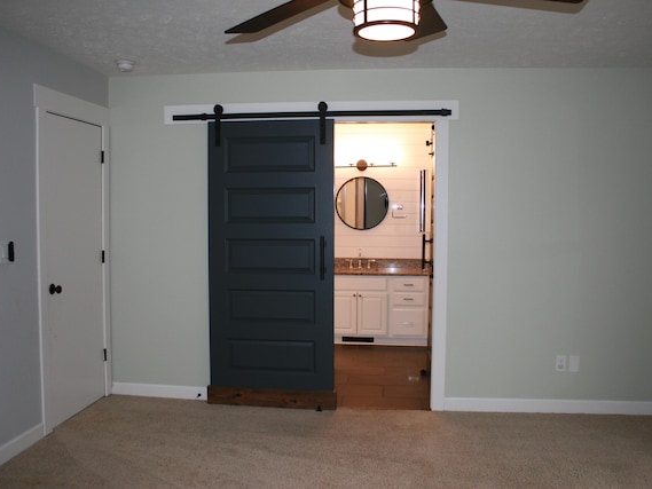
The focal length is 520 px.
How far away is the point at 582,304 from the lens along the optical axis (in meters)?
3.68

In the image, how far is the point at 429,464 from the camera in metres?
2.95

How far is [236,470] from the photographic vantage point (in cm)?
285

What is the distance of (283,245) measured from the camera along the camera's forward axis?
3.74 m

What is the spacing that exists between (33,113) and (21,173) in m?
0.38

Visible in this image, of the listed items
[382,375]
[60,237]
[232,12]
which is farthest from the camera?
[382,375]

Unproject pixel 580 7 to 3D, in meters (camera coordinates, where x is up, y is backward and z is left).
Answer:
(1.13, -2.50, -1.22)

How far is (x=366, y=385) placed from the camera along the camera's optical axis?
4302 mm

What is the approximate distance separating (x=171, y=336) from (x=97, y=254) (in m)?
0.81

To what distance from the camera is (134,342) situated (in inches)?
154

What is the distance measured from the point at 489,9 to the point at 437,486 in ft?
8.03

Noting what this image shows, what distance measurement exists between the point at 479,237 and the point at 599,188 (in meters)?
0.88

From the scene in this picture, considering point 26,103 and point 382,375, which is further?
point 382,375

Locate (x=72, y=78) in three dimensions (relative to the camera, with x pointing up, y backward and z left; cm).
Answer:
(111, -341, 169)

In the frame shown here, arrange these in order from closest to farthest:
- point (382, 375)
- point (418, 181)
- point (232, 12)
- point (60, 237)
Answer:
point (232, 12) → point (60, 237) → point (382, 375) → point (418, 181)

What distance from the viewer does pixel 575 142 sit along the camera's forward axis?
362cm

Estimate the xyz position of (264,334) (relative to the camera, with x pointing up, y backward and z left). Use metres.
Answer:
(-0.67, -3.79, 0.46)

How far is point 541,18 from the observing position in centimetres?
270

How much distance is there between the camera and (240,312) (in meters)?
3.80

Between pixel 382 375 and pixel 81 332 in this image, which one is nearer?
pixel 81 332

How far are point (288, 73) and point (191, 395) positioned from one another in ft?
8.18

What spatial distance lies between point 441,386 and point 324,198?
1595 millimetres
